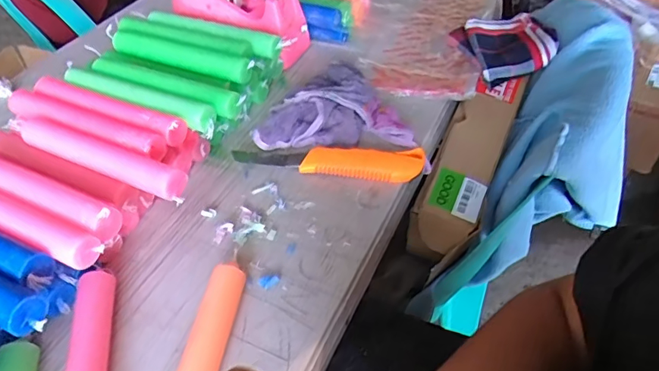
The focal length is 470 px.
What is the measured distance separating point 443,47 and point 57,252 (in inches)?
20.40

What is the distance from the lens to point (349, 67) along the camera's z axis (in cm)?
59.1

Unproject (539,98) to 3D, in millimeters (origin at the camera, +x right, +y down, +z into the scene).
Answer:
(258, -106, 583)

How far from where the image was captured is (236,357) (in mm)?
375

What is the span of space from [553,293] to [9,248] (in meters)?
0.426

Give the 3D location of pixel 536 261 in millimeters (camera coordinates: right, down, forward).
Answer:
(547, 202, 1257)

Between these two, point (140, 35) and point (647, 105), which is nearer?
point (140, 35)

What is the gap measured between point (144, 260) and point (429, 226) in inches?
12.72

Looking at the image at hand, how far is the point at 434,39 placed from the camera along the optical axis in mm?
668

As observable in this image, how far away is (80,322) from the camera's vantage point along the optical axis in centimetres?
37.4

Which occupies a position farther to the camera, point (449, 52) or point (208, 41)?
point (449, 52)

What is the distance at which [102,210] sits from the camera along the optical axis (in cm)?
38.1

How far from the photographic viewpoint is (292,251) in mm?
442

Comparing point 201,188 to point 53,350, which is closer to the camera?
point 53,350

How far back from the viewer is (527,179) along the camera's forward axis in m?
0.505

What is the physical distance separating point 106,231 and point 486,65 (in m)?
0.465

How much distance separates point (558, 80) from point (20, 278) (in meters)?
0.587

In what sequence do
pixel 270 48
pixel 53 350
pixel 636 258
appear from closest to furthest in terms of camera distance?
pixel 636 258 → pixel 53 350 → pixel 270 48

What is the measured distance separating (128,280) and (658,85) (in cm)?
118.5

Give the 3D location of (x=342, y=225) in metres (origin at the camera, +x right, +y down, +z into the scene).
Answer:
(0.013, 0.039, 0.458)

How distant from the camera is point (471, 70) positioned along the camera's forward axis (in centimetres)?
60.1

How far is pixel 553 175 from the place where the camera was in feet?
1.561

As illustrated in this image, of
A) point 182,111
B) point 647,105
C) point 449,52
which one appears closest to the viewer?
point 182,111
